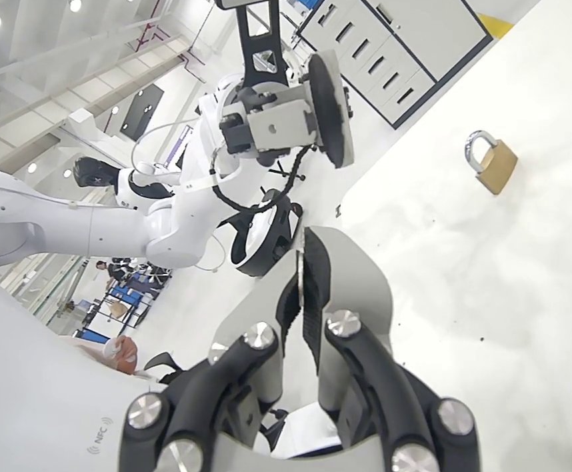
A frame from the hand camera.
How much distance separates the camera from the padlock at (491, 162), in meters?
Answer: Its depth is about 0.31 metres.
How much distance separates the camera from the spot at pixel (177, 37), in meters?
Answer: Its depth is about 5.61 metres.
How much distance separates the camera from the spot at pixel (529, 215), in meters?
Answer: Its depth is about 0.28 metres.
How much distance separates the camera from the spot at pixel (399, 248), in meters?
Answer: Its depth is about 0.41 metres.
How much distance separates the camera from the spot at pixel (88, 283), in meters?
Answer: Its depth is about 4.68 metres.
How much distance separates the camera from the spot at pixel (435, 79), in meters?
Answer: Its depth is about 1.86 metres.
